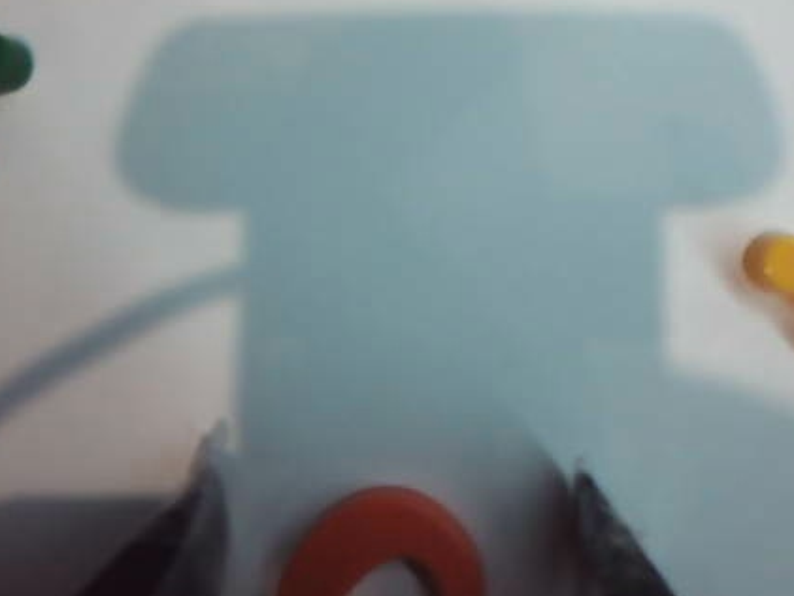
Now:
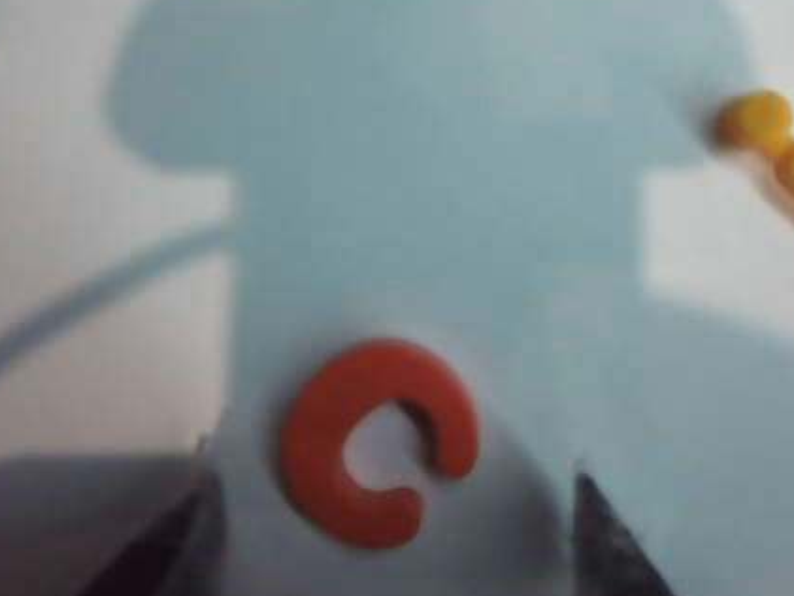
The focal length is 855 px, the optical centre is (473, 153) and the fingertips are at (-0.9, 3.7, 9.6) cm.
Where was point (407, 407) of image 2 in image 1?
[412, 569]
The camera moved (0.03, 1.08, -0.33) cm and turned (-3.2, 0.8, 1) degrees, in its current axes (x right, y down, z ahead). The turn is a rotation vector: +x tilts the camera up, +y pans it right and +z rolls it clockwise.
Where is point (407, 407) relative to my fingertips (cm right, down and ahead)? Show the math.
In image 1: (412, 569)
Lens distortion: small
With the camera's turn undone = (412, 569) rotated by (3.2, -0.8, -1) degrees = (408, 513)
Shift in y = 513 - 407 = 106 px
Pixels from centre = 513 - 153 = 360 px
Depth = (focal length · move down - pixels from centre · move ahead) / shift = (855 · 1.08 - 360 · (-0.33)) / 106 = (923.4 - (-118.8)) / 106 = 1042.2 / 106 = 9.8 cm
Right of the camera = (x - centre x) · depth / focal length = (407 - 473) · 9.8 / 855 = -0.8 cm
Down from the camera = (y - centre y) · depth / focal length = (407 - 153) · 9.8 / 855 = 2.9 cm
Offset = (right, down, depth) - fingertips = (-0.8, 2.9, 9.8) - (-0.9, 3.7, 9.6) = (0.1, -0.8, 0.2) cm
Is that point where the fingertips would close? maybe
